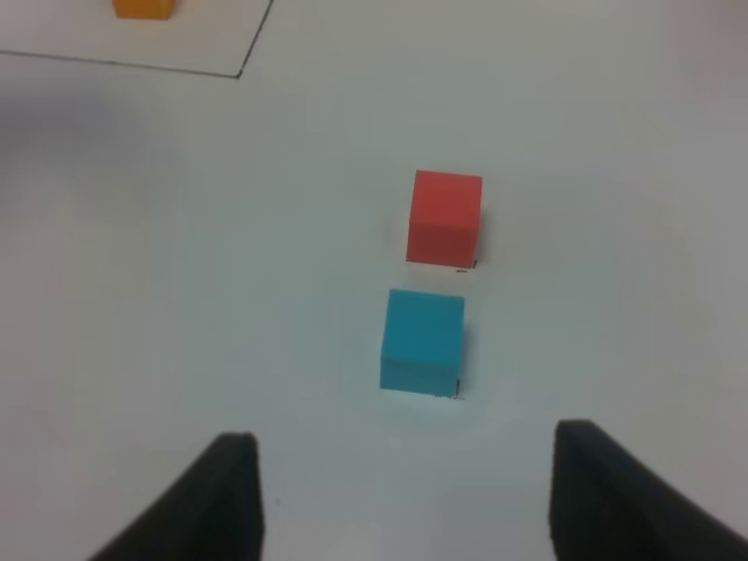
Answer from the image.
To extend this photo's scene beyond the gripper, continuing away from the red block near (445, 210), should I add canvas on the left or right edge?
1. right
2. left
2
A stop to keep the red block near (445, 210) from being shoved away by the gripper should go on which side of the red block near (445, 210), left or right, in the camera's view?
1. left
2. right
2
